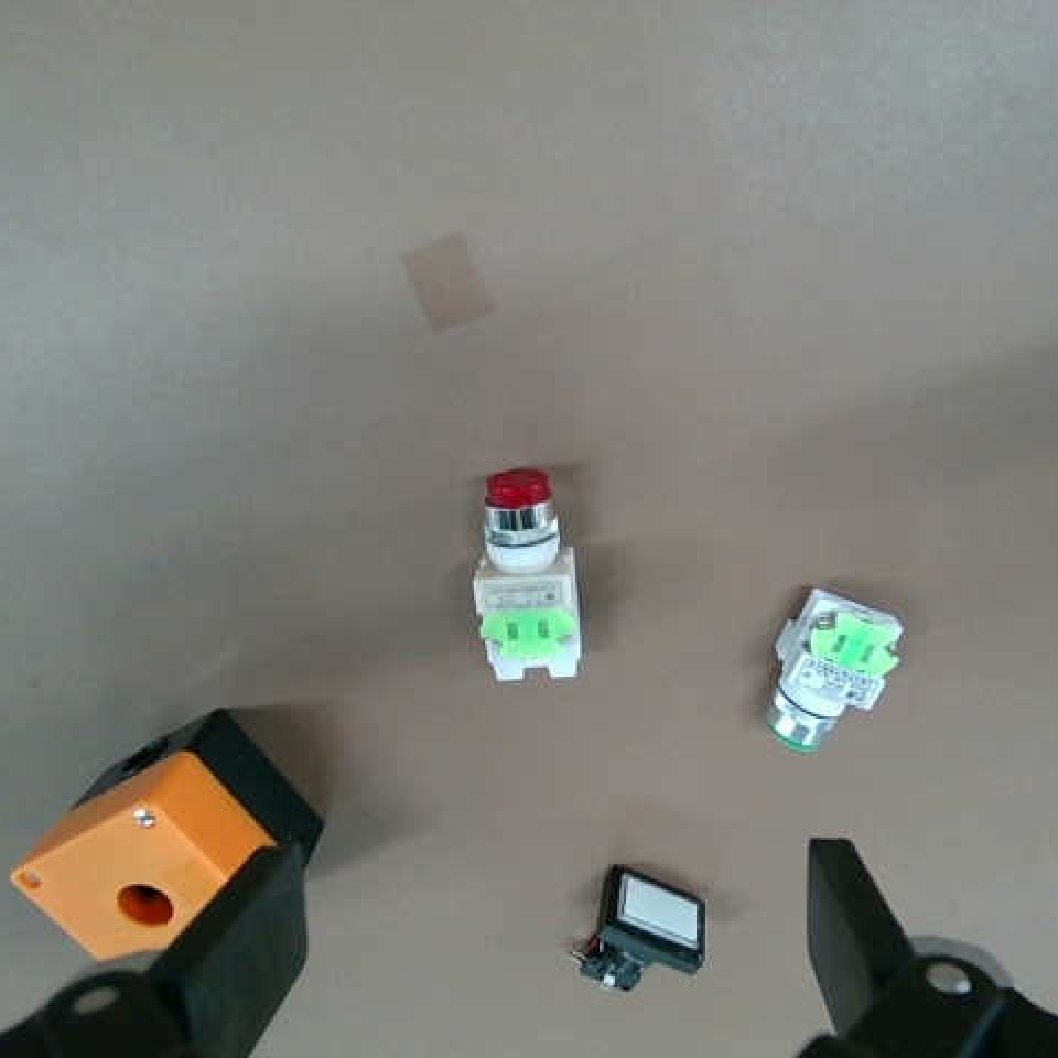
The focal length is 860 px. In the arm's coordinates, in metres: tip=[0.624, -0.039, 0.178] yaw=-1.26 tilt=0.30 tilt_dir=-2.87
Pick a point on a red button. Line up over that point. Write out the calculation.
Red button: at (523, 580)
Spot straight below the gripper: (592, 516)
Gap right in the image ≈ -0.025 m
Gap up in the image ≈ -0.014 m
Image right, in the arm's axes = (cos(yaw), sin(yaw)) = (cos(-1.26), sin(-1.26)) = (0.306, -0.952)
Image up, in the arm's axes = (-sin(yaw), cos(yaw)) = (0.952, 0.306)
Move = gap right * image right + gap up * image up = -0.025 * (0.306, -0.952) + (-0.014) * (0.952, 0.306) = (-0.021, 0.020) m
Goal = tip + move = (0.624, -0.039) + (-0.021, 0.020) = (0.603, -0.019) m
Distance to move = sqrt((-0.021)^2 + 0.020^2) = 0.029 m
Lined up before the move (within 0.02 m)? 0.029 >= 0.02, so no
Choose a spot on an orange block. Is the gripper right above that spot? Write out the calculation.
Orange block: at (135, 860)
Spot straight below the gripper: (592, 516)
Gap right in the image ≈ -0.175 m
Gap up in the image ≈ -0.111 m
Image right, in the arm's axes = (cos(yaw), sin(yaw)) = (cos(-1.26), sin(-1.26)) = (0.306, -0.952)
Image up, in the arm's axes = (-sin(yaw), cos(yaw)) = (0.952, 0.306)
Move = gap right * image right + gap up * image up = -0.175 * (0.306, -0.952) + (-0.111) * (0.952, 0.306) = (-0.159, 0.133) m
Goal = tip + move = (0.624, -0.039) + (-0.159, 0.133) = (0.465, 0.094) m
Distance to move = sqrt((-0.159)^2 + 0.133^2) = 0.207 m
Lined up (within 0.02 m)? 0.207 >= 0.02, so no
